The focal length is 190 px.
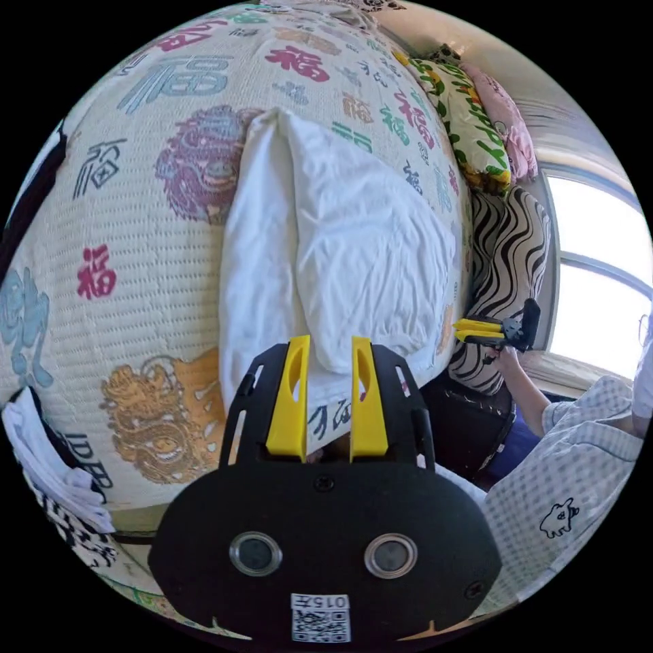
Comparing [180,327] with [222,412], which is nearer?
[180,327]

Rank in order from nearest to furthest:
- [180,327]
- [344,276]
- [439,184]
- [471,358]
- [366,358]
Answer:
[366,358]
[180,327]
[344,276]
[439,184]
[471,358]

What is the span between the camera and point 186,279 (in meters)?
0.15

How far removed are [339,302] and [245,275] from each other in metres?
0.12

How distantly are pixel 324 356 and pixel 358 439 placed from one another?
187 mm

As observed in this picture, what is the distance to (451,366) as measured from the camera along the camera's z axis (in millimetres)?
785

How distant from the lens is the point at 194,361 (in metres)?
0.17

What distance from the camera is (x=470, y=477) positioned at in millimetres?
674

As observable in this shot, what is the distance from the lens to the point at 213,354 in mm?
182

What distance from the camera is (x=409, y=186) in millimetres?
321

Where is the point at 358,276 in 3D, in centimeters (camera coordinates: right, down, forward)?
(4.4, -8.5, 28.0)

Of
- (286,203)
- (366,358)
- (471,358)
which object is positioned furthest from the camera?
(471,358)

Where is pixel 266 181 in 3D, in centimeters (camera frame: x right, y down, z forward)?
(-7.0, -16.8, 16.5)

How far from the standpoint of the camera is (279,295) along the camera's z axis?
0.692ft

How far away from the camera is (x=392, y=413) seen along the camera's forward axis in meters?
0.07

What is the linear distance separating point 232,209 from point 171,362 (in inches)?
6.61

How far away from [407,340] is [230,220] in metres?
0.41

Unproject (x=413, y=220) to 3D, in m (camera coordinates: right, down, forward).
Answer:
(0.181, -0.241, 0.348)

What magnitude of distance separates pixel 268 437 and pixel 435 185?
0.68 meters

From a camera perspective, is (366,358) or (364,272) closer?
(366,358)

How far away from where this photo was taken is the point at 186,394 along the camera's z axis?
0.17 metres

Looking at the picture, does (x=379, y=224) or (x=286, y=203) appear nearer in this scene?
(x=286, y=203)

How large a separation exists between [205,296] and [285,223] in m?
0.12
